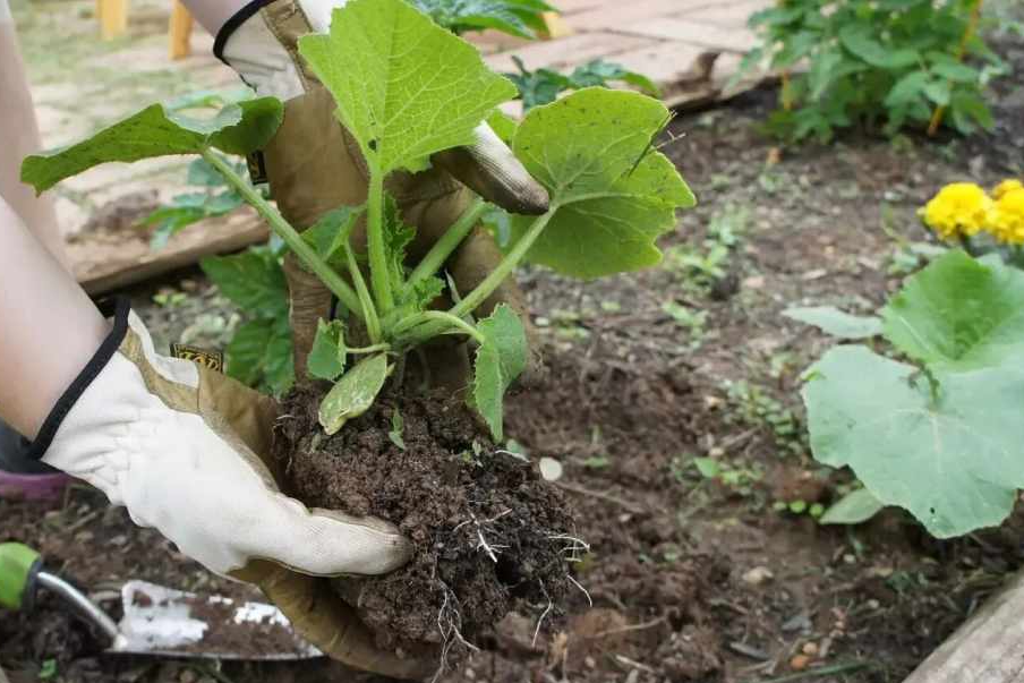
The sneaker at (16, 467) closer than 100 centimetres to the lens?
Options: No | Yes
Yes
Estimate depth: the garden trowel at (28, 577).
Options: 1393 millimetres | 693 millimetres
693 millimetres
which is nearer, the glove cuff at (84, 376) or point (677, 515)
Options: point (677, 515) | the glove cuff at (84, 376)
the glove cuff at (84, 376)
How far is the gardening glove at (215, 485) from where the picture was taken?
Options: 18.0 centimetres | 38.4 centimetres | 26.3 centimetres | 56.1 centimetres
56.1 centimetres
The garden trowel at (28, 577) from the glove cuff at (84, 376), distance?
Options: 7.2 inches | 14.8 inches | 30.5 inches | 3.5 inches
7.2 inches
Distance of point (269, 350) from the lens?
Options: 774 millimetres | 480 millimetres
774 millimetres
